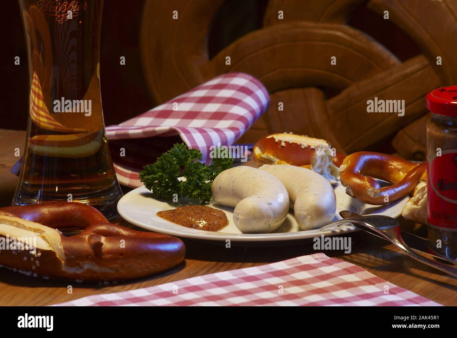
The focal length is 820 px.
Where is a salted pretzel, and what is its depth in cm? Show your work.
Pixel: (379, 170)
Edge pixels: (340, 175), (424, 177)
Size in pixels = √((424 - 340)² + (177 - 175)²) = 84 px
Real size ≈ 7.9 cm
Depth = focal length × real size / size in pixels = 820 × 7.9 / 84 = 77.1 cm
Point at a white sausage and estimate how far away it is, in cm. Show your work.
Pixel: (306, 194)
Edge pixels: (280, 164), (329, 222)
Size in pixels = √((329 - 280)² + (222 - 164)²) = 76 px
Real size ≈ 6.6 cm
Depth = focal length × real size / size in pixels = 820 × 6.6 / 76 = 71.2 cm
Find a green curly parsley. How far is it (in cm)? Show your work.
Pixel: (190, 170)
Edge pixels: (140, 178), (231, 167)
Size in pixels = √((231 - 140)² + (178 - 167)²) = 92 px
Real size ≈ 8.9 cm
Depth = focal length × real size / size in pixels = 820 × 8.9 / 92 = 79.3 cm
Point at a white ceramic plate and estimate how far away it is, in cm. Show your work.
Pixel: (289, 230)
Edge pixels: (122, 216), (396, 216)
Size in pixels = 396 - 122 = 274 px
Real size ≈ 24.7 cm
Depth = focal length × real size / size in pixels = 820 × 24.7 / 274 = 73.9 cm
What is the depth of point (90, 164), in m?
0.75
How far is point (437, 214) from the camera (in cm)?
65.5
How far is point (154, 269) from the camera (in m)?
0.65
